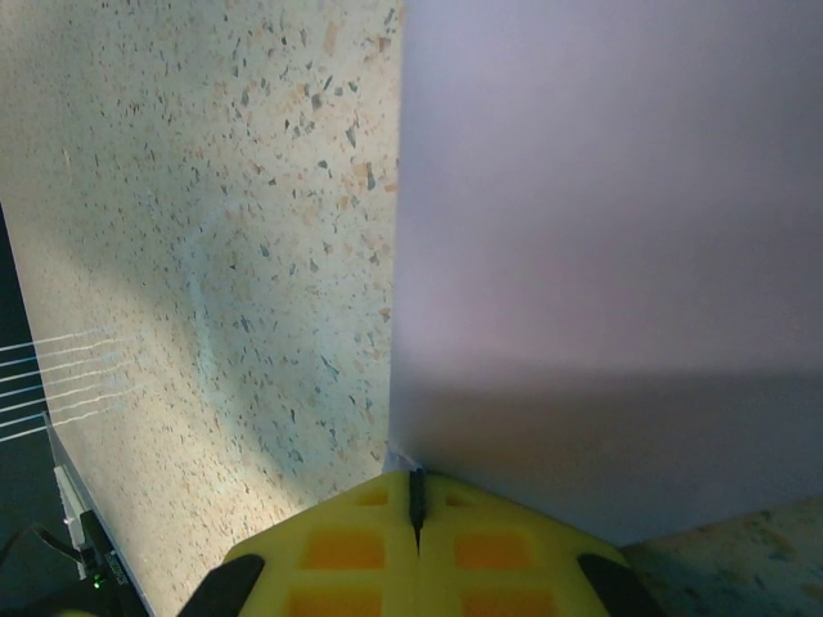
- side offset from the fingertips to the paper at pixel (607, 356): 0.9 inches right
- the paper at pixel (607, 356) vertical displacement from gripper boresight, wrist camera: 1.6 inches up
